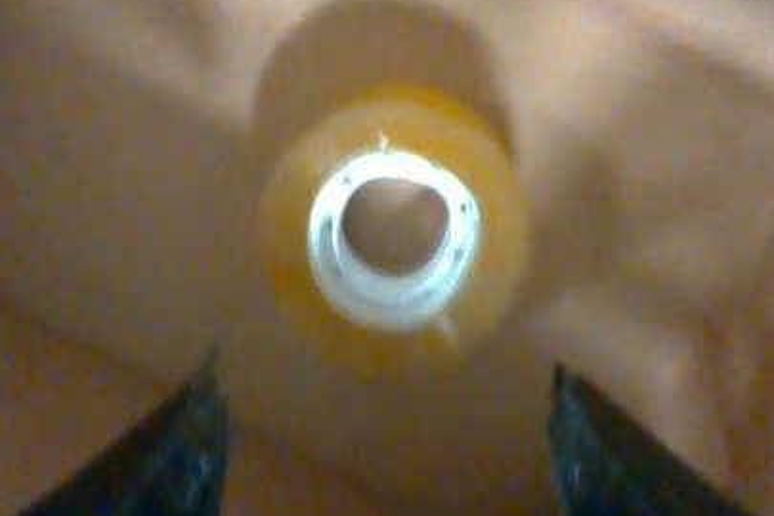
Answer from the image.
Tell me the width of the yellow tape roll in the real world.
Somewhere near 5.8 cm.
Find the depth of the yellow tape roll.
The yellow tape roll sits about 14.1 cm away.
